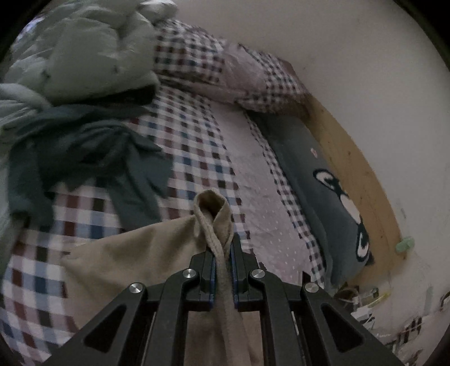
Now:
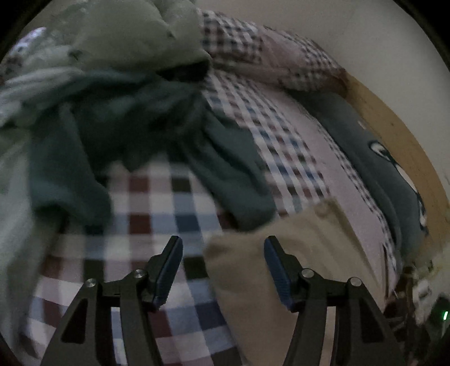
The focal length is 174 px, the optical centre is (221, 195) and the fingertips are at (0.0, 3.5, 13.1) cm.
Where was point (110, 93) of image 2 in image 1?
[60, 130]
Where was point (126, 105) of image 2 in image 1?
[68, 142]
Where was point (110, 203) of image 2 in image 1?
[52, 213]
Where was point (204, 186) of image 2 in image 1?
[113, 207]
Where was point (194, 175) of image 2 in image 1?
[109, 198]
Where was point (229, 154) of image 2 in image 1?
[134, 184]
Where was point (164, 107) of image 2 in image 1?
[92, 144]
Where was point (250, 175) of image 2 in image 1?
[145, 201]
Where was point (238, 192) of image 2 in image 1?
[133, 215]
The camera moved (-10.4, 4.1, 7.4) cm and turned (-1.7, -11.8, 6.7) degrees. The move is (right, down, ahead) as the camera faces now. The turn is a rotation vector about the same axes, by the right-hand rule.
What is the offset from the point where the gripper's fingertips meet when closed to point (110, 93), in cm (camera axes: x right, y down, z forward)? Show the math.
Match in image 1: (60, 130)
Lens distortion: too large to triangulate
Depth by eye: about 15.5 cm
Right of the camera: about -13.8 cm
Down from the camera: about -12.6 cm
From the fingertips = (right, down, depth) - fingertips = (-13.8, -12.6, 15.5) - (0.0, 3.5, 13.1) = (-13.8, -16.1, 2.4) cm
Between the fingers? no
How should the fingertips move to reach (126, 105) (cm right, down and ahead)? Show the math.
Match in image 1: (68, 142)
Lens distortion: too large to triangulate
Depth by eye: about 16.3 cm
Right of the camera: about -11.3 cm
Down from the camera: about -10.6 cm
From the fingertips = (right, down, depth) - fingertips = (-11.3, -10.6, 16.3) - (0.0, 3.5, 13.1) = (-11.3, -14.1, 3.2) cm
Between the fingers? no
